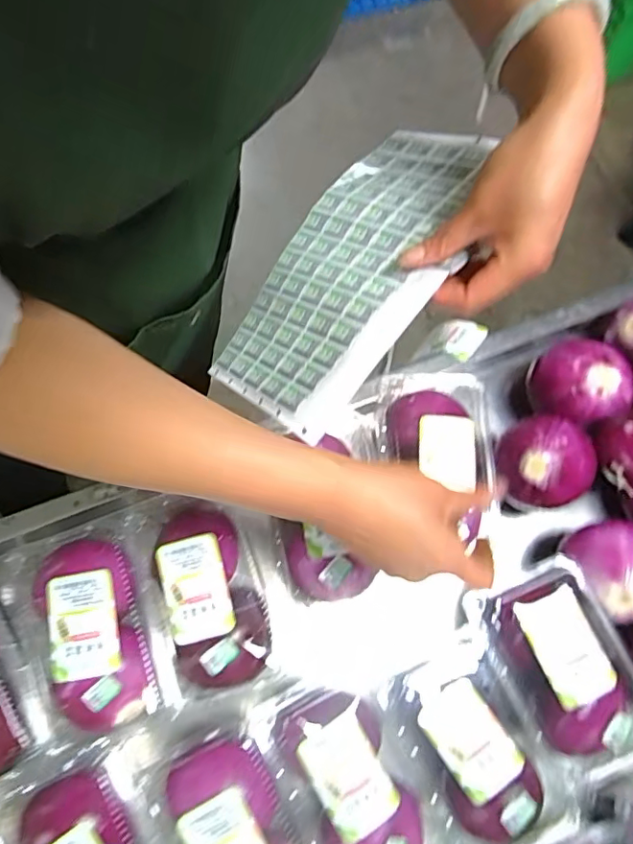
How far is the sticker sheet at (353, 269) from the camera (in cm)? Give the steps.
Opposite edges: (487, 137), (270, 419)
Actual size ≈ 28.3 cm
Size in the image = sqrt((487 - 270)^2 + (419 - 137)^2) = 356 px
Focal length ≈ 540 px
Distance = focal length * actual size / size in the image = 540 * 28.3 / 356 = 42.9 cm
